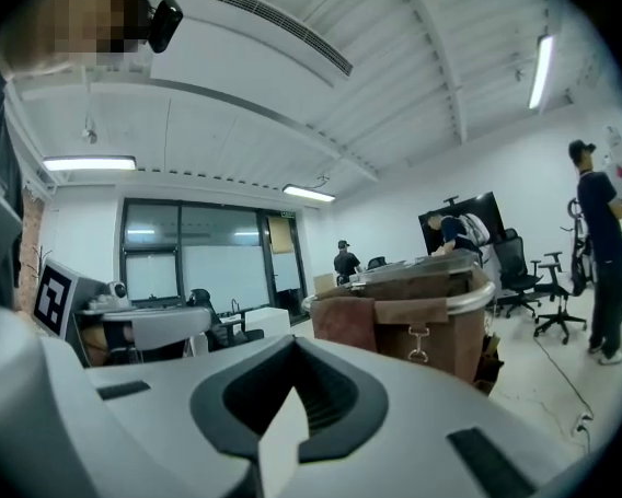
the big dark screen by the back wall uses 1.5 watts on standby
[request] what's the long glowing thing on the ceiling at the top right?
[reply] a tube light
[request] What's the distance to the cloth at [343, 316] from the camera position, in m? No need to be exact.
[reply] Its depth is about 0.3 meters.
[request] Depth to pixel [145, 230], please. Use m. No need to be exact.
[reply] Somewhere near 2.1 meters.
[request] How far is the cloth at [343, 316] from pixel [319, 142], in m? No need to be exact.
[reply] Roughly 2.3 meters in a straight line.
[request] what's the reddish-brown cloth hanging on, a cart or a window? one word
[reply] cart
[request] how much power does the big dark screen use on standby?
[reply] it uses 1.5 watts on standby.
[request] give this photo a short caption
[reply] people working in a white-walled office
